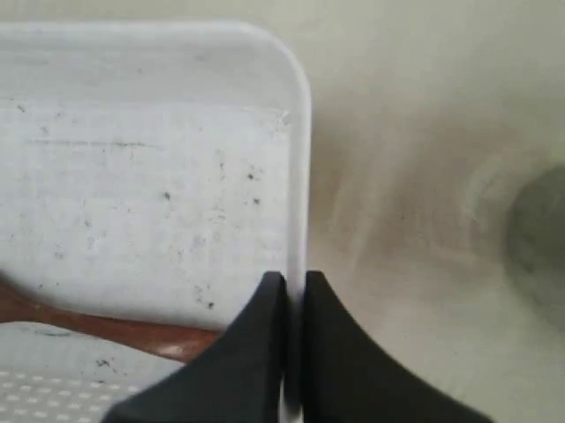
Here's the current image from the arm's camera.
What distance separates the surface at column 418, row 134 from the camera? About 0.182m
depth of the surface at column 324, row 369 About 0.070m
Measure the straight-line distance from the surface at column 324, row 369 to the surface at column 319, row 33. About 0.147m
